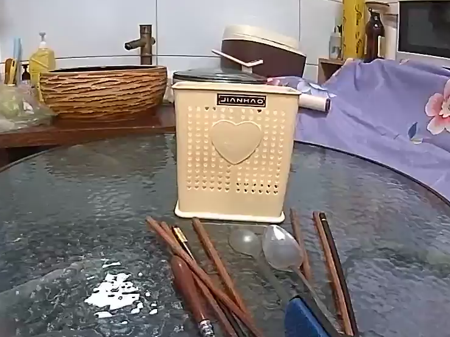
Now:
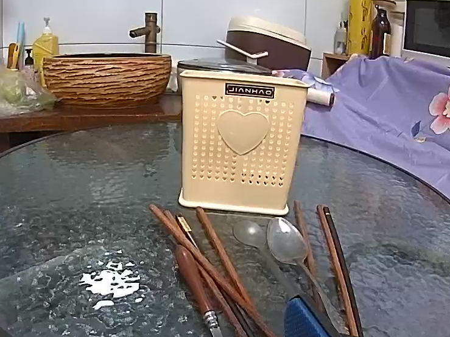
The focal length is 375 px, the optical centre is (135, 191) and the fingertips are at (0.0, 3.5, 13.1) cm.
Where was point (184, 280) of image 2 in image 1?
[180, 290]
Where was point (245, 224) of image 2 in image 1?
[240, 233]
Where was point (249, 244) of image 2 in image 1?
[245, 253]
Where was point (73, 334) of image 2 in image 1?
out of view
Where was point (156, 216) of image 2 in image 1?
[152, 227]
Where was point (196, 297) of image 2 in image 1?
[191, 307]
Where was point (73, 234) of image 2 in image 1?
[71, 247]
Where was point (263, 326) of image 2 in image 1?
[258, 333]
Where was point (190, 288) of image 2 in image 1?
[185, 298]
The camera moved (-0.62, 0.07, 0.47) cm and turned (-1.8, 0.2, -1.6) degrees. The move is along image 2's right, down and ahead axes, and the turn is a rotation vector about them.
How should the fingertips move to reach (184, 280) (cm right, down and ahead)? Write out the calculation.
In image 1: (180, 290)
Lens distortion: small
Without the rotation = (180, 290) rotated by (1.8, -0.2, 1.6) degrees = (176, 279)
Shift in x = 176 - 184 = -8 px, too small to triangulate
Estimated depth ~ 30.9 cm
Right of the camera ~ 4.2 cm
Down from the camera ~ 7.5 cm
From the fingertips = (right, down, depth) - fingertips = (4.2, 7.5, 30.9) - (0.0, 3.5, 13.1) = (4.2, 4.0, 17.8) cm
If I closed now, would that point be between the fingertips? no
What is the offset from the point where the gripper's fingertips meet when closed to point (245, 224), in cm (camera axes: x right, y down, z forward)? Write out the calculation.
In image 1: (240, 233)
Lens distortion: small
Without the rotation = (240, 233) rotated by (1.8, -0.2, 1.6) degrees = (237, 224)
Shift in x = 237 - 245 = -8 px, too small to triangulate
Estimated depth ~ 36.9 cm
Right of the camera ~ 11.1 cm
Down from the camera ~ 3.4 cm
From the fingertips = (right, down, depth) - fingertips = (11.1, 3.4, 36.9) - (0.0, 3.5, 13.1) = (11.1, -0.1, 23.8) cm
If I closed now, would that point be between the fingertips? no
